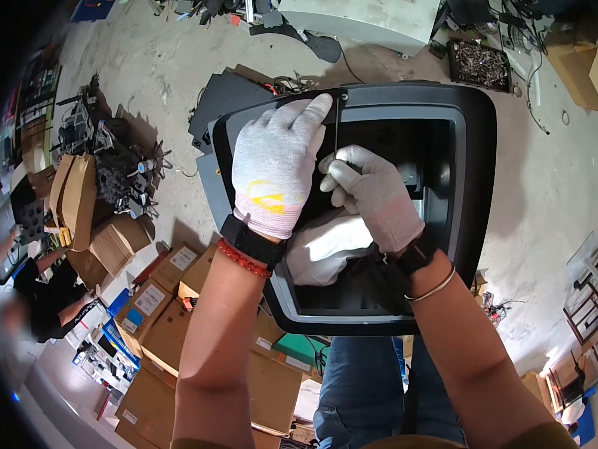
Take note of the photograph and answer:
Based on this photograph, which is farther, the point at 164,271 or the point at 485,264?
the point at 164,271

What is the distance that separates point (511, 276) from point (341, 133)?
116.9 centimetres

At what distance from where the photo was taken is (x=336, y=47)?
0.624 metres

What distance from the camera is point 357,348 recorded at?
0.447 meters

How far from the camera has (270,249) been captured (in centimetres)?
21.5

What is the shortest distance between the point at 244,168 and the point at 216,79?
77.9 centimetres

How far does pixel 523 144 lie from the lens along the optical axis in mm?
523

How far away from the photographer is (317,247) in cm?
42.7

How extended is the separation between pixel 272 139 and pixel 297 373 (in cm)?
108.5

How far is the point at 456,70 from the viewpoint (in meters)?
0.493

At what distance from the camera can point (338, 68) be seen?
66.4 cm

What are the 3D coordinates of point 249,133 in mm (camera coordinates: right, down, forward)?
(-45, -81, 191)

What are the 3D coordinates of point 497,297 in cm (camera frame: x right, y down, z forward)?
(111.6, 40.4, 88.9)

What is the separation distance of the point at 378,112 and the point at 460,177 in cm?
12.5

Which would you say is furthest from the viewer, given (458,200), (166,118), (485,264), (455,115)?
(166,118)

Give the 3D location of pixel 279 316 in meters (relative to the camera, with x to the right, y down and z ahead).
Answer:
(-0.039, 0.167, 0.396)

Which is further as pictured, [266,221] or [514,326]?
[514,326]

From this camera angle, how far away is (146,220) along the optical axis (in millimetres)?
1230

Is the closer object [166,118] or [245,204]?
[245,204]

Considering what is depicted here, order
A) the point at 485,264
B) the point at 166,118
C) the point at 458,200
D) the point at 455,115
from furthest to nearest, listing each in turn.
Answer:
the point at 166,118, the point at 485,264, the point at 458,200, the point at 455,115

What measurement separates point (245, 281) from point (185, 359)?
123 mm

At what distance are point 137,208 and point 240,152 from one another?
123.5 centimetres

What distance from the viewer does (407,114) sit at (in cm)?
21.0
